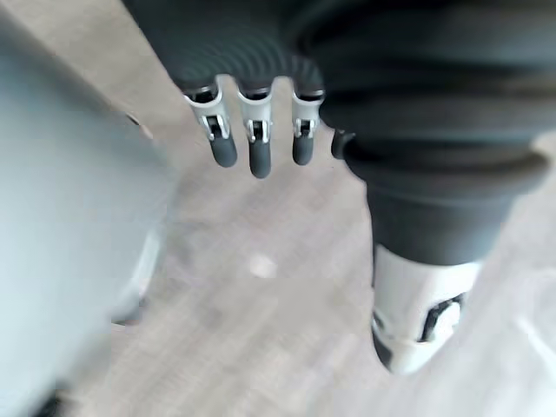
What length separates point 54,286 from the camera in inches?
4.48

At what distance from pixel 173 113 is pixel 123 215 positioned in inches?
18.93

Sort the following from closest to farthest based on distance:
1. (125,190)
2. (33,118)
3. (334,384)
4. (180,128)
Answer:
(33,118) < (125,190) < (180,128) < (334,384)

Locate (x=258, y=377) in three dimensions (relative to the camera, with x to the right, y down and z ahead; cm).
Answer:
(-6.4, 39.1, 63.7)

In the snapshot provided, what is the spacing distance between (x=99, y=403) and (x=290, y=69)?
688 millimetres

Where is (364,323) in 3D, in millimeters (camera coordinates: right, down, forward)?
(230, 314, 764)

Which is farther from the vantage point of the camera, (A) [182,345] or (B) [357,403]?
(B) [357,403]

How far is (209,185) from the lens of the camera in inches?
22.73

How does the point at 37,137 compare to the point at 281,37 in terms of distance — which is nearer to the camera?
the point at 281,37

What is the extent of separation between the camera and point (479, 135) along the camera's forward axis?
0.171ft

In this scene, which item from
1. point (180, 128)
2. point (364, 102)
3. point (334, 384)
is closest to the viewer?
point (364, 102)

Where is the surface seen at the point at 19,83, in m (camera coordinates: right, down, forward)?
(-0.104, -0.051, 0.103)

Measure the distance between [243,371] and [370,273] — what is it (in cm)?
42.5

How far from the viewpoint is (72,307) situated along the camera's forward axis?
0.124 meters

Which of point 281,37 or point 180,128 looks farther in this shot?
point 180,128

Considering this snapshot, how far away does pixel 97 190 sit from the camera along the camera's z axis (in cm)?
12.4

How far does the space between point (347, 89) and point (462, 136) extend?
1.04 inches

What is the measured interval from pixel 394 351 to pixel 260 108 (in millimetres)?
135

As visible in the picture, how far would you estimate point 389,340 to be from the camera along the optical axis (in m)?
0.089

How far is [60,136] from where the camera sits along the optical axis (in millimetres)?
110

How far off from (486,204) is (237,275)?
58.8 centimetres

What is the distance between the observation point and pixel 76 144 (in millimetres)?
116

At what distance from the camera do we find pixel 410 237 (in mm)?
69
